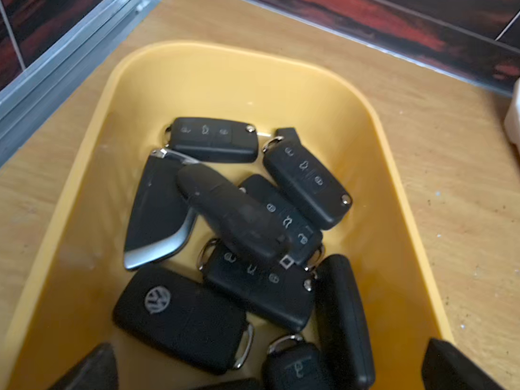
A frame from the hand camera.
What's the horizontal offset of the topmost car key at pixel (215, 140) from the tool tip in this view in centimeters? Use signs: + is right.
-3.7
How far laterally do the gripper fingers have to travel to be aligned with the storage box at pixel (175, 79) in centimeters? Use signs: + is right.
-6.4
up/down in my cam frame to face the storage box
up
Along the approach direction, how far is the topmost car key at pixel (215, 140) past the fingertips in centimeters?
15.9
